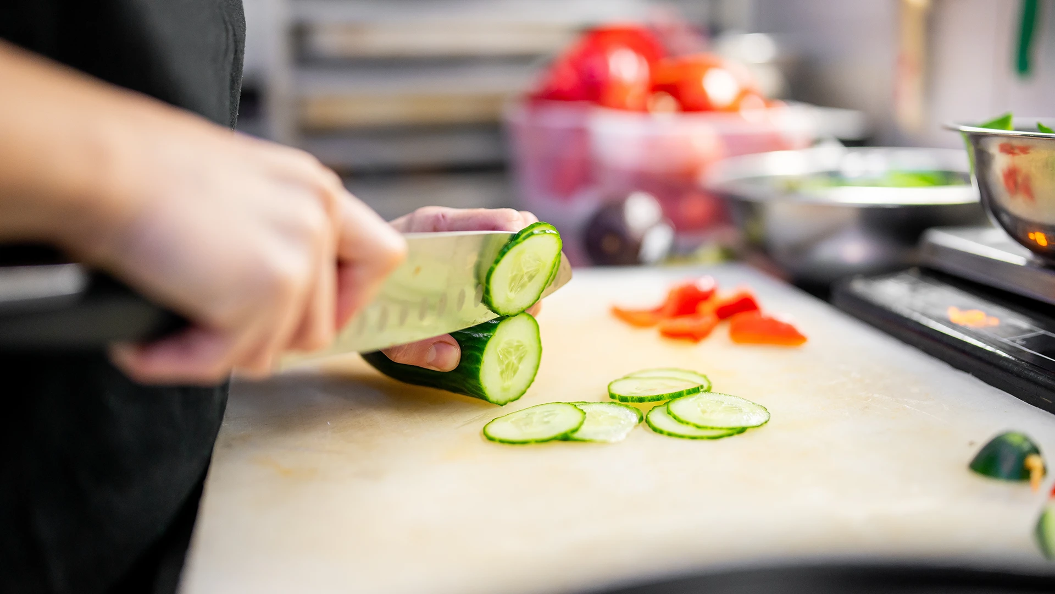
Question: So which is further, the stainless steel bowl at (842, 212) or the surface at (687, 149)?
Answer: surface at (687, 149)

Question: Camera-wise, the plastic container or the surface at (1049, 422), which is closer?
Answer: surface at (1049, 422)

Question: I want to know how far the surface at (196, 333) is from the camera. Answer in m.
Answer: 0.646

